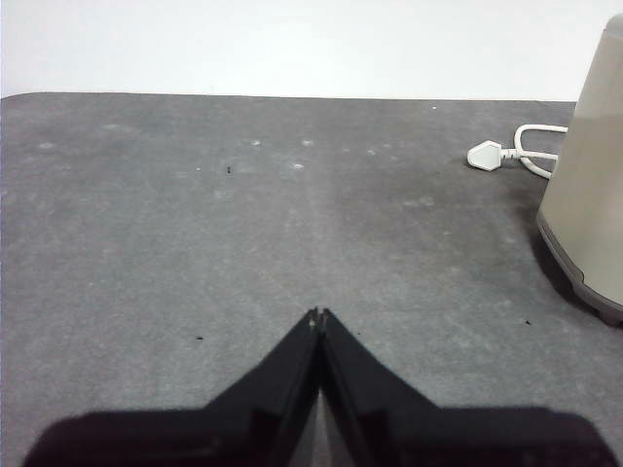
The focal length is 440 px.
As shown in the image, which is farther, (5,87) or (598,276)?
(5,87)

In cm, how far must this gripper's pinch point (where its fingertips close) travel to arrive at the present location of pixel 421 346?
17.6

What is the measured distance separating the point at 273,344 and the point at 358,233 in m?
0.146

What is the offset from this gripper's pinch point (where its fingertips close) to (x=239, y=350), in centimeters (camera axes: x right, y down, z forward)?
(-4.9, 4.2, 14.7)

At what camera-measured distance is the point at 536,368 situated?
0.273m

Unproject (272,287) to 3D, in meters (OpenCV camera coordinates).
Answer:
(-0.034, 0.039, 0.320)

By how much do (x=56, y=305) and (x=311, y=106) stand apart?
0.486 metres

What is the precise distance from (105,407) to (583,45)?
830 millimetres

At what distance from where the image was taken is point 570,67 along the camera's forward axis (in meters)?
0.739

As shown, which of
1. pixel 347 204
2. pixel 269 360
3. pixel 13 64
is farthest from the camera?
pixel 13 64

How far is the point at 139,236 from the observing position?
0.364 m

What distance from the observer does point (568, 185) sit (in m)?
0.332

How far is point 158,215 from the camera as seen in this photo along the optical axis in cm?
39.4

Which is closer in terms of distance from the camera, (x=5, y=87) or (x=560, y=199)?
(x=560, y=199)

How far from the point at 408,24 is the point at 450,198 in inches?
14.39

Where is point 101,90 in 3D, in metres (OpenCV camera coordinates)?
(-0.337, -0.223, 0.691)

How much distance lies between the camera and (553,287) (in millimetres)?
339

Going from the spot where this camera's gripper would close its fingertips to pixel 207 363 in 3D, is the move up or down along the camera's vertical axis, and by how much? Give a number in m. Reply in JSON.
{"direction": "down", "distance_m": 0.047}

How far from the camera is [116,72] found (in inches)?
26.75

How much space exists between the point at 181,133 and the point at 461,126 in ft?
1.271

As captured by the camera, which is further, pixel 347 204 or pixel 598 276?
pixel 347 204

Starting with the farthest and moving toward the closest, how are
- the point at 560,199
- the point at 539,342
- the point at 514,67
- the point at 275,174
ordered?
1. the point at 514,67
2. the point at 275,174
3. the point at 560,199
4. the point at 539,342

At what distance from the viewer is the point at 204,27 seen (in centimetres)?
65.8

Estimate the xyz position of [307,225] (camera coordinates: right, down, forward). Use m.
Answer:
(-0.011, -0.008, 0.394)

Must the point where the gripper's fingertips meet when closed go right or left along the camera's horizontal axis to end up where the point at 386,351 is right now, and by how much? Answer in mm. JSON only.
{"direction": "right", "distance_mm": 42}

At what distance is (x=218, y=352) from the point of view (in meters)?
0.268

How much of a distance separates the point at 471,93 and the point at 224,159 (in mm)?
466
